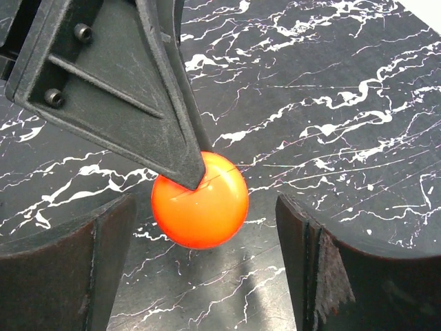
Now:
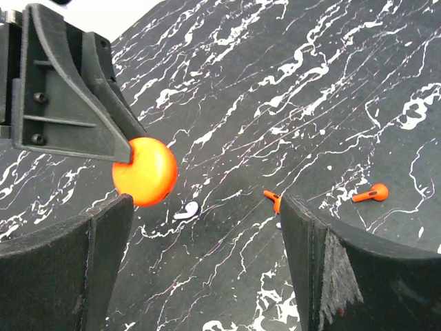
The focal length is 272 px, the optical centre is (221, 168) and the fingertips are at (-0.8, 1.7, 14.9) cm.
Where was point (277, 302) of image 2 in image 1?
out of view
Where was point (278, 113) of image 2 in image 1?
[327, 144]
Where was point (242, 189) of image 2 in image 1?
[265, 218]
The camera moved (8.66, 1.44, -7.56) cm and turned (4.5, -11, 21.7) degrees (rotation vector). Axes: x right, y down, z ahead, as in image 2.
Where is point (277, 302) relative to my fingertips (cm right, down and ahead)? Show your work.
Same point in image 1: out of view, so can't triangulate
Depth by eye: about 25.8 cm
Right of the camera = (x - centre x) * depth / focal length = (277 - 221) * 25.8 / 272 = 5.3 cm
Down from the camera = (y - centre y) * depth / focal length = (302 - 168) * 25.8 / 272 = 12.7 cm
From the fingertips = (right, down, depth) - fingertips = (5.3, 12.7, 25.8) - (-0.8, 1.7, 14.9) = (6.1, 11.0, 10.9) cm
Is that point where the fingertips would close? no
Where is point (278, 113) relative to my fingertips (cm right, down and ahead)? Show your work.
Same point in image 1: (327, 144)
Lens distortion: small
With the camera's turn undone = (327, 144) rotated by (-4.5, 11, -21.7) degrees = (376, 113)
Shift in x = 376 - 278 = 98 px
Pixels from centre = 376 - 221 = 155 px
Depth = (focal length * move right - pixels from centre * move ahead) / shift = (272 * 8.66 - 155 * (-7.56)) / 98 = (2355.52 - (-1171.8)) / 98 = 3527.32 / 98 = 36.0 cm
Right of the camera = (x - centre x) * depth / focal length = (278 - 221) * 36.0 / 272 = 7.5 cm
Down from the camera = (y - centre y) * depth / focal length = (113 - 168) * 36.0 / 272 = -7.3 cm
From the fingertips = (right, down, depth) - fingertips = (7.5, -7.3, 36.0) - (-0.8, 1.7, 14.9) = (8.3, -9.0, 21.1) cm
Is that point where the fingertips would close? no
